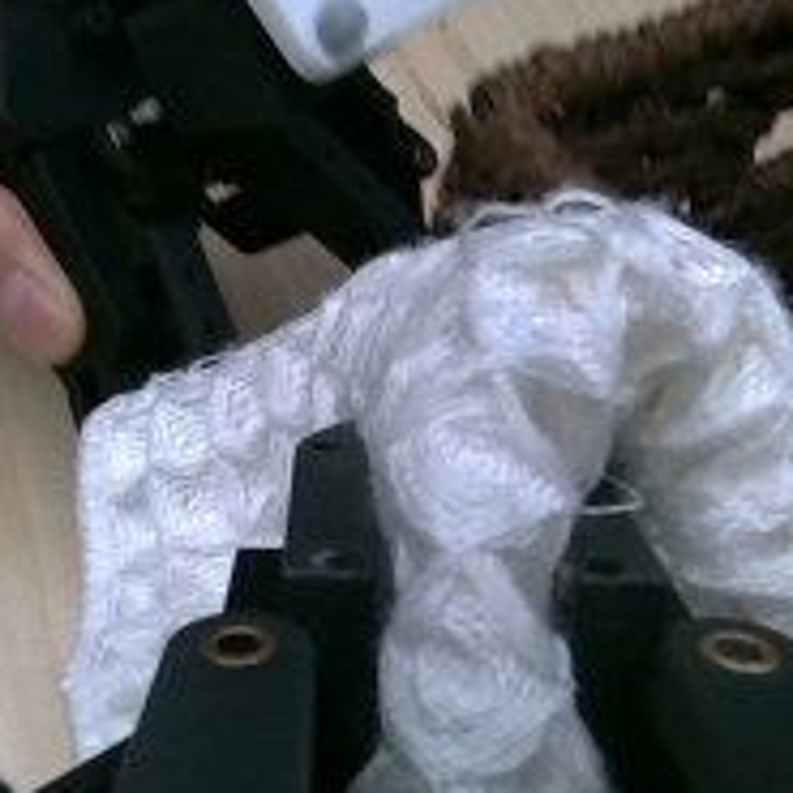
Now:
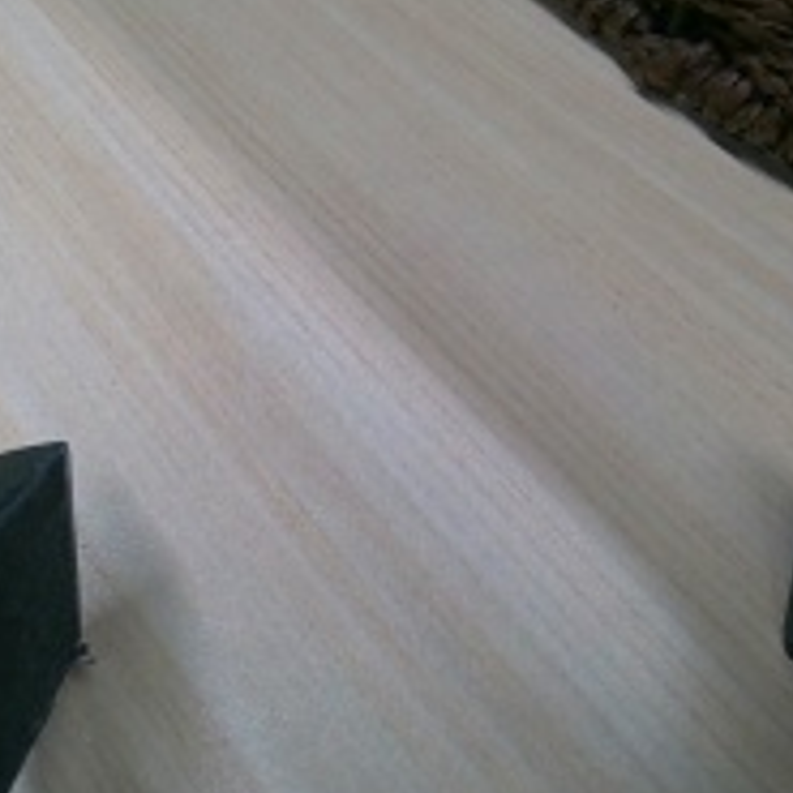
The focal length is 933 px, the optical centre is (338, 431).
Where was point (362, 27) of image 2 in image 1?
out of view
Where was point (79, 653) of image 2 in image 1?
out of view
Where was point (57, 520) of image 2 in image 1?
on the gripper
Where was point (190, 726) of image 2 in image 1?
out of view
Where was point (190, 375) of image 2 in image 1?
out of view
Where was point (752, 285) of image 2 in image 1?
out of view
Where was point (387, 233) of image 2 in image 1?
out of view
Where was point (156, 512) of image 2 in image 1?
out of view
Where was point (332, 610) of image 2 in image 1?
out of view
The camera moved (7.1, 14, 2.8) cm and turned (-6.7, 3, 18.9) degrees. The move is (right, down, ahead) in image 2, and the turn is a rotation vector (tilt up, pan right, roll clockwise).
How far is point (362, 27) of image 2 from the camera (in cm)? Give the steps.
Same point in image 1: out of view, so can't triangulate
Depth by eye ~ 15.0 cm
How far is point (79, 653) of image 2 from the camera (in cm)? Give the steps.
Same point in image 1: out of view, so can't triangulate
Depth by eye ~ 10.0 cm
